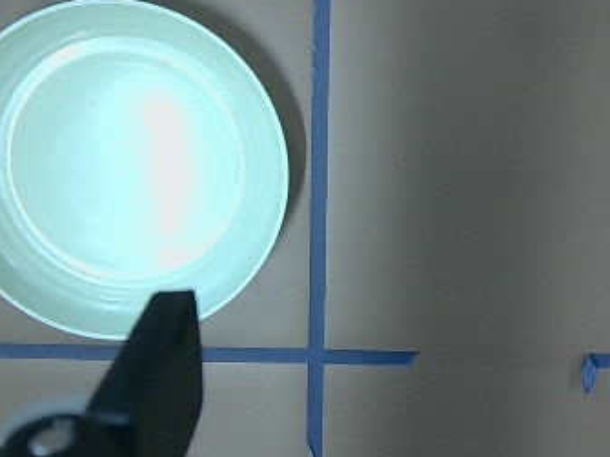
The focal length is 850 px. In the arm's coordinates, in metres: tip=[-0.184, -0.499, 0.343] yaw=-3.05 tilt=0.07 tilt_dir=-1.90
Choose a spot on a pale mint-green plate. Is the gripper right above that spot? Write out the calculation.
Pale mint-green plate: at (113, 162)
Spot straight below the gripper: (408, 90)
Gap right in the picture: about -0.173 m
Gap up in the picture: about -0.040 m
Picture right, in the arm's axes = (cos(yaw), sin(yaw)) = (cos(-3.05), sin(-3.05)) = (-0.996, -0.091)
Picture up, in the arm's axes = (-sin(yaw), cos(yaw)) = (0.091, -0.996)
Move = gap right * picture right + gap up * picture up = -0.173 * (-0.996, -0.091) + (-0.040) * (0.091, -0.996) = (0.169, 0.056) m
Target = tip + move = (-0.184, -0.499) + (0.169, 0.056) = (-0.015, -0.443) m
Length of the move = sqrt(0.169^2 + 0.056^2) = 0.178 m
Lined up (within 0.02 m)? 0.178 >= 0.02, so no
